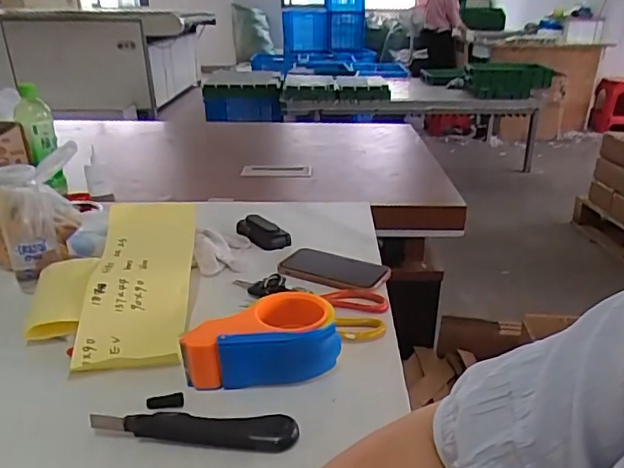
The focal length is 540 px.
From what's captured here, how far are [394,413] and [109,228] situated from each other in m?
0.450

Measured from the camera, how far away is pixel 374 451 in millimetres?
382

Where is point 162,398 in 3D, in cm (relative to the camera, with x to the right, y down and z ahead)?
(-14.5, 16.0, 52.1)

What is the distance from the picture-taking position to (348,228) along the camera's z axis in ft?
3.453

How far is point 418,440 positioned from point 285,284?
37.6 centimetres

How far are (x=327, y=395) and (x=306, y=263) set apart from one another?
28.0cm

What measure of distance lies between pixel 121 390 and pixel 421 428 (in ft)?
1.014

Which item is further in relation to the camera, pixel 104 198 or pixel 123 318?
pixel 104 198

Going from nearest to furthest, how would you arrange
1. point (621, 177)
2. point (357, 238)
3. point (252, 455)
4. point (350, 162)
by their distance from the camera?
1. point (252, 455)
2. point (357, 238)
3. point (350, 162)
4. point (621, 177)

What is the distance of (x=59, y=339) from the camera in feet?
2.025

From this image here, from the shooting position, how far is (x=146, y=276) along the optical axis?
2.196 ft

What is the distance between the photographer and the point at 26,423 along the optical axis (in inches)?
19.73

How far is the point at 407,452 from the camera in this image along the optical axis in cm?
37.8

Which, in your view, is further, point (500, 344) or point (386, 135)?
point (386, 135)

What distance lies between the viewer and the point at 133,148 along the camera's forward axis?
5.109 feet

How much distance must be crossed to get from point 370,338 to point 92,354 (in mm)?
305

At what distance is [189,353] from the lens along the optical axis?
52.5cm

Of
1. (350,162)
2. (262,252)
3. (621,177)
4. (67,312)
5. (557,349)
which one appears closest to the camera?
(557,349)

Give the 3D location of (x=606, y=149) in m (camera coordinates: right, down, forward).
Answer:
(1.423, -0.407, 2.591)

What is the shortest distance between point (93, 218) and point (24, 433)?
336mm

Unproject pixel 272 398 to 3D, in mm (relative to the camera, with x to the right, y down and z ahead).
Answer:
(-39, 162, 524)

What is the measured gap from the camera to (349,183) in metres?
1.236

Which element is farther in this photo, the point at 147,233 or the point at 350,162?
the point at 350,162
